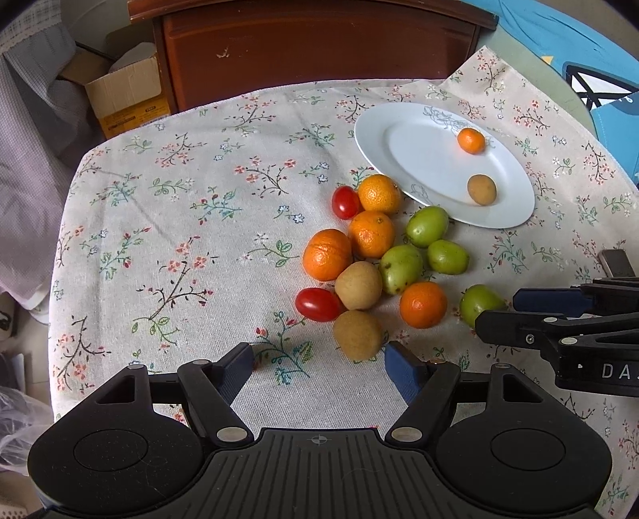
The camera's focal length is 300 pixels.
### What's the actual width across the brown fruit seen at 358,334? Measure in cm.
Around 2.5 centimetres, I'd say.

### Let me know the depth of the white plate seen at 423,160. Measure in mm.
I'd estimate 265 millimetres.

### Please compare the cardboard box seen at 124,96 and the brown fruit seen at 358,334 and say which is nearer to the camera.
The brown fruit sits closer.

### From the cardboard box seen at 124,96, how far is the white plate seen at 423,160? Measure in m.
That's roughly 0.433 metres.

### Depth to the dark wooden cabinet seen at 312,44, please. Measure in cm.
About 27.7 centimetres from the camera.

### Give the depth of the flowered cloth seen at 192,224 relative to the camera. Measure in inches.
8.3 inches.

